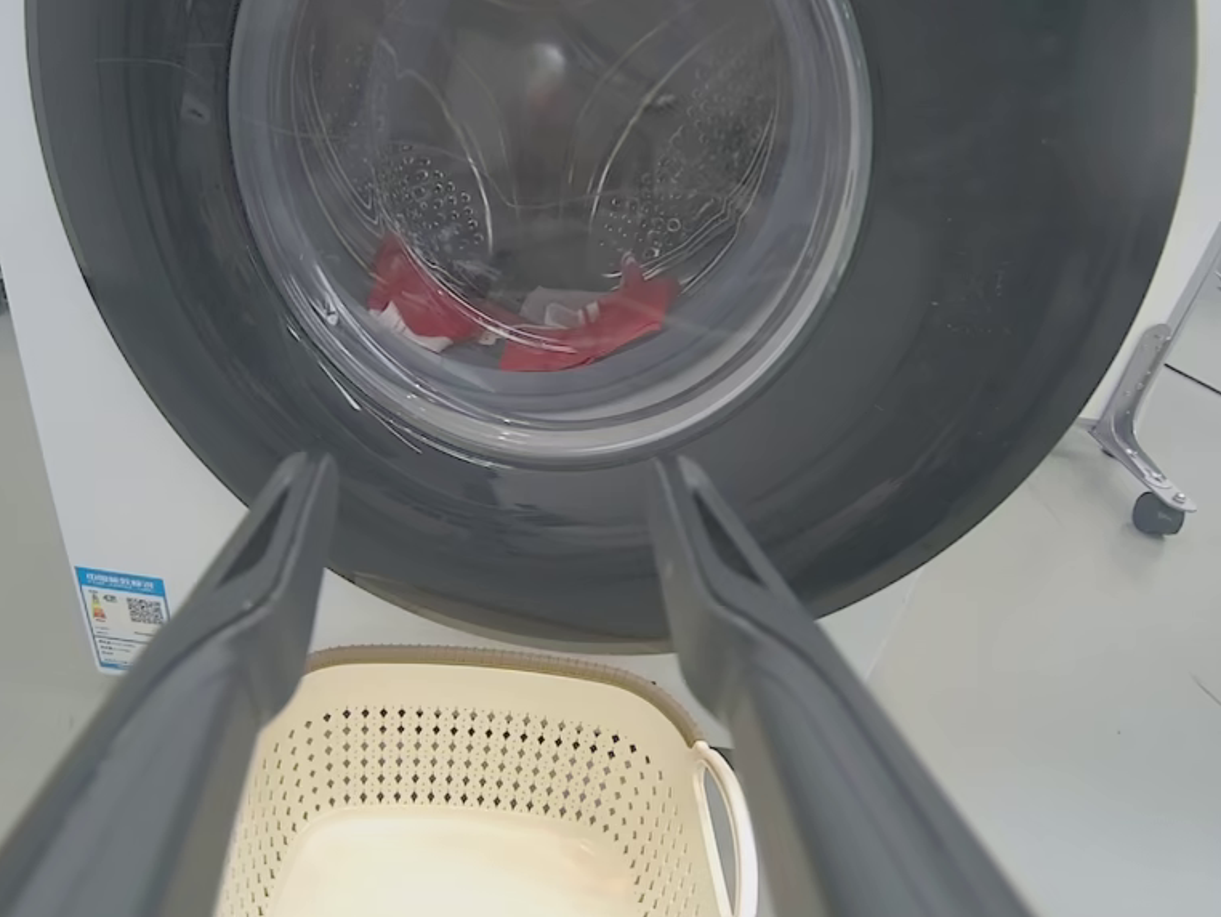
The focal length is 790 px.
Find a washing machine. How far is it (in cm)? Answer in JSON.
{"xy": [587, 124], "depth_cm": 42.3}
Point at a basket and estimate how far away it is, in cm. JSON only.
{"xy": [473, 800], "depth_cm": 52.2}
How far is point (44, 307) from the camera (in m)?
0.421
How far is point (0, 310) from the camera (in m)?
1.058
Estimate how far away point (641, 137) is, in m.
0.423
